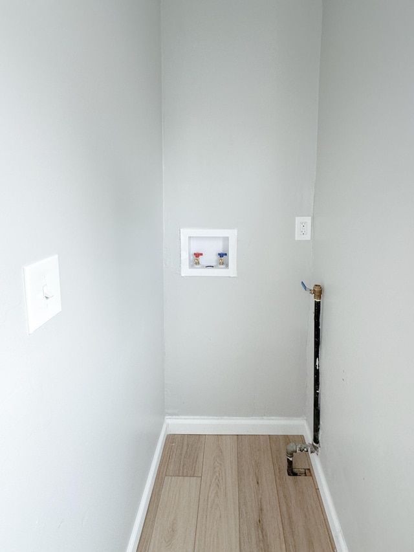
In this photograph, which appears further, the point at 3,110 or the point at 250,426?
the point at 250,426

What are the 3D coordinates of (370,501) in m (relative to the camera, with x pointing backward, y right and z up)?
(-1.47, 0.49, -0.68)

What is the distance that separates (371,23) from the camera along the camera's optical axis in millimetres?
1458

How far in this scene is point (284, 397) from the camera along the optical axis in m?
2.52

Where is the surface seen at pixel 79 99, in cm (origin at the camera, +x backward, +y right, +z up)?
(-110, -29, 40)

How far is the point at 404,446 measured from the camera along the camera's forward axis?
1.20m

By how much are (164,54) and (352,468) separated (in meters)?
1.87

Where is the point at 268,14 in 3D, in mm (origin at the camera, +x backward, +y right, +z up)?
(-2148, 270, 1156)

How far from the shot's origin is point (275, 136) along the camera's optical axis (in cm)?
225

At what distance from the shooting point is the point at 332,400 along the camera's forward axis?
1.96m

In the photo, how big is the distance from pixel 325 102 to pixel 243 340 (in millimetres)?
1178

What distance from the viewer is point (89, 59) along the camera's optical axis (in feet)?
3.85

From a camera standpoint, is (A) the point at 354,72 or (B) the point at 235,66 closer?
(A) the point at 354,72

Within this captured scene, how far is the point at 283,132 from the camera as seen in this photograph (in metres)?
2.24

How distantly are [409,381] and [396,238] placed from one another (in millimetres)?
363

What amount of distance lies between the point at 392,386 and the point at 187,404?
1454 mm

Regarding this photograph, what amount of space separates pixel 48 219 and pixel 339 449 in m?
1.44

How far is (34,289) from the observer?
2.86 feet

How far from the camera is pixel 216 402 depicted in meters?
2.55

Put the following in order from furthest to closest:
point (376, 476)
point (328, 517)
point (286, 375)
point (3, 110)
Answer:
point (286, 375) → point (328, 517) → point (376, 476) → point (3, 110)

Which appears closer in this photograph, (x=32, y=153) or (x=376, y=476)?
(x=32, y=153)

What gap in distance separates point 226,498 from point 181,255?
111cm

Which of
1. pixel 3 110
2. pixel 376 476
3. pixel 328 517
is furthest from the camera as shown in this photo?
pixel 328 517
